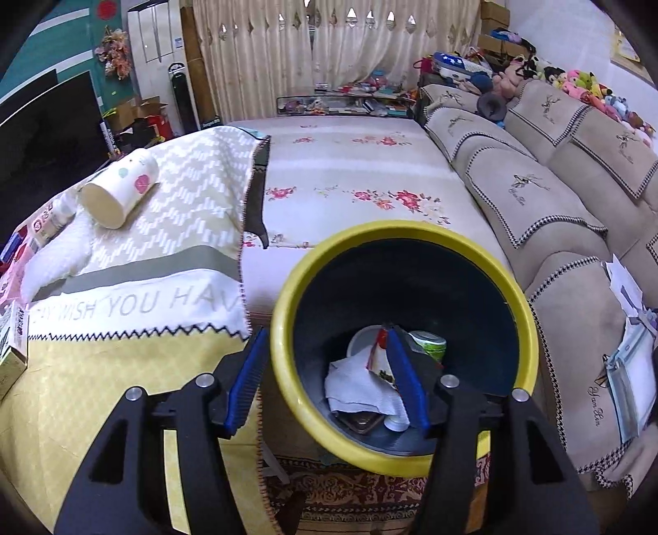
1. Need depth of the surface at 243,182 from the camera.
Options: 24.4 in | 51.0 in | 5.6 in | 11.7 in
11.7 in
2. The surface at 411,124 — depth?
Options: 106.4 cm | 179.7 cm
179.7 cm
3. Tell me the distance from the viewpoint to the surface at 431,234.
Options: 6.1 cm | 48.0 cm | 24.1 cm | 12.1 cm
24.1 cm
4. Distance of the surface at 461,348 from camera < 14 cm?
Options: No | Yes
No
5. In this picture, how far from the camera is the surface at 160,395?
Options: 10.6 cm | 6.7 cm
6.7 cm
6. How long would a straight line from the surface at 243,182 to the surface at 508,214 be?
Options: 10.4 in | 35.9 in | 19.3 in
35.9 in
